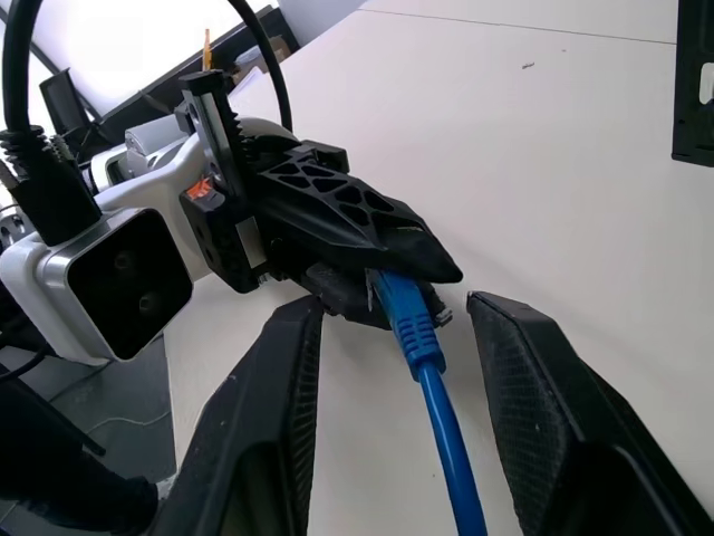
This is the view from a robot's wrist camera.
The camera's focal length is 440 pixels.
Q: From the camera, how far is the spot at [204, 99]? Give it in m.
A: 0.138 meters
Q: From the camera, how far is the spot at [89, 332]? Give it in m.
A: 0.138 meters
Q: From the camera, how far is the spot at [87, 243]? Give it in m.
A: 0.133 meters
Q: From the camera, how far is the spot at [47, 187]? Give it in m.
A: 0.126 meters
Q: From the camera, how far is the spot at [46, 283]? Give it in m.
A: 0.129 meters
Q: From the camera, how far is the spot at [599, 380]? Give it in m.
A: 0.066 meters
